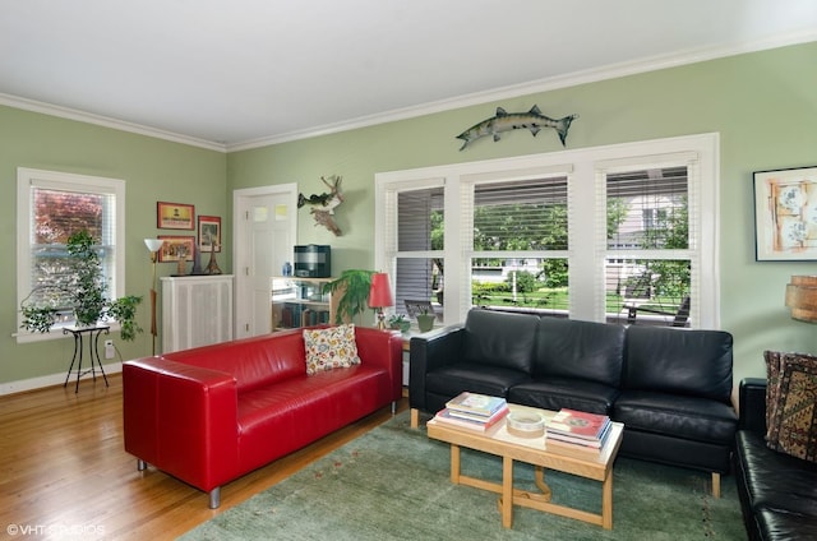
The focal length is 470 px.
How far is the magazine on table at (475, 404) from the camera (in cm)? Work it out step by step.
Opposite edges: (449, 400), (501, 408)
Physical span ≈ 29.0 cm
Span in the image = √((501 − 449)² + (408 − 400)²) = 53 px
Distance = focal length × physical span / span in the image = 470 × 29.0 / 53 = 257.2 cm
